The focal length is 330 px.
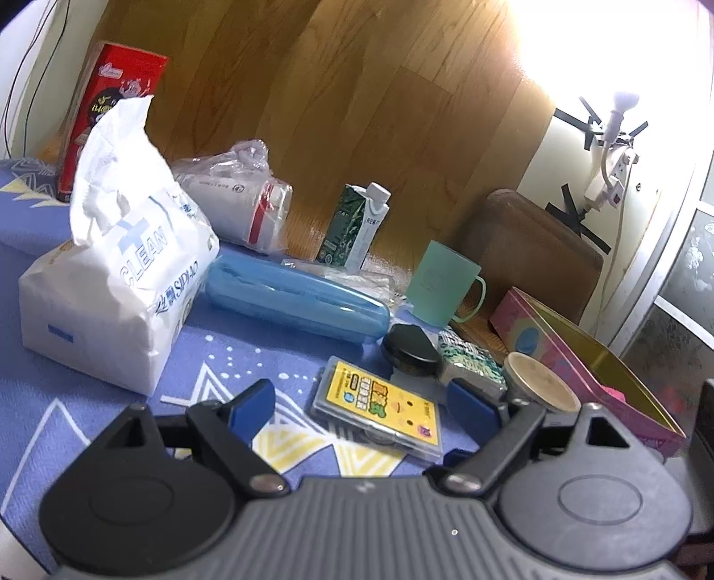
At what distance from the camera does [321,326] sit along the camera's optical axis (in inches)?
9.65

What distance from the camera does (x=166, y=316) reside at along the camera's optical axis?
135 millimetres

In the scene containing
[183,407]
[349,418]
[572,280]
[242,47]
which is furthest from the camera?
[572,280]

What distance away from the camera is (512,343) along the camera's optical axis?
43.9 cm

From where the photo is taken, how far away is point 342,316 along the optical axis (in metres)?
0.247

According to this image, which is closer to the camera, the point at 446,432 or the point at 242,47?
the point at 446,432

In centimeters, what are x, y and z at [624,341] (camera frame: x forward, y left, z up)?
(60.8, -61.1, -8.2)

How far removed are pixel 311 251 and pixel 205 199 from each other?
0.161m

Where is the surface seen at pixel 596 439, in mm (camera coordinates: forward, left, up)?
(73, -66, -38)

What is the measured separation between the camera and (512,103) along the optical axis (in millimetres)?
412

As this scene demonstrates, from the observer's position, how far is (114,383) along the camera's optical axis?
12.7cm

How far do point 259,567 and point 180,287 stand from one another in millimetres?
147

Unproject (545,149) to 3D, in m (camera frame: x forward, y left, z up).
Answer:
(0.459, -0.304, 0.265)

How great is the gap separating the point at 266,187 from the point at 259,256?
8.0 centimetres

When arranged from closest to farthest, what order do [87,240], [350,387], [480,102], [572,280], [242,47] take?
[87,240] → [350,387] → [242,47] → [480,102] → [572,280]

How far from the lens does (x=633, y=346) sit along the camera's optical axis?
1.935 ft

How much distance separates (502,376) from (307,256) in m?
0.287

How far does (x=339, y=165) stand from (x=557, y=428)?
43.3 centimetres

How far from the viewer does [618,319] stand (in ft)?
2.035

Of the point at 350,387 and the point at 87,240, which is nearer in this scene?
the point at 87,240

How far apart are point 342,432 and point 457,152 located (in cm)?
42.7

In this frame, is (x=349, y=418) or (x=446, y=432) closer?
(x=349, y=418)

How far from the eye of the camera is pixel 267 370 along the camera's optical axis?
0.661 feet
